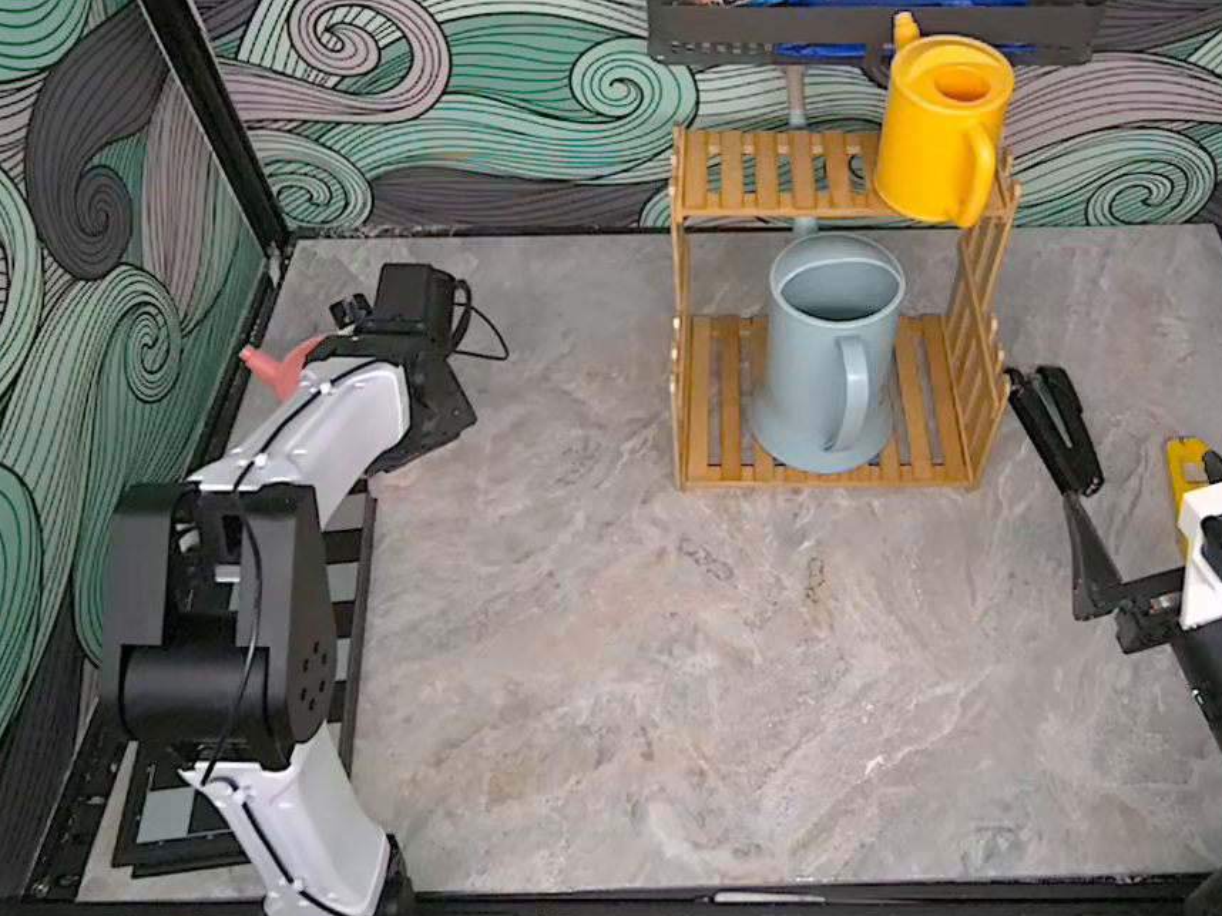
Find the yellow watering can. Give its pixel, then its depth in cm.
(935, 161), 79.2 cm
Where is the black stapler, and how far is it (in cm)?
(1050, 409), 105.4 cm
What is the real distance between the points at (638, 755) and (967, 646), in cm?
29.9
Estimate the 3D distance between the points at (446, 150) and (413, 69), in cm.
10.8
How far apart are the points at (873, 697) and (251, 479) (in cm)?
56.8
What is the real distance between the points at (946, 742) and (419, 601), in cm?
47.7
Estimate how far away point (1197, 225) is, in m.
1.25
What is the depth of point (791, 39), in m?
0.92
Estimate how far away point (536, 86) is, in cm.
112.8
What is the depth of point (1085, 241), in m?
1.24
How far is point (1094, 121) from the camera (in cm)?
116.3
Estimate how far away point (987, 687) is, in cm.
88.6
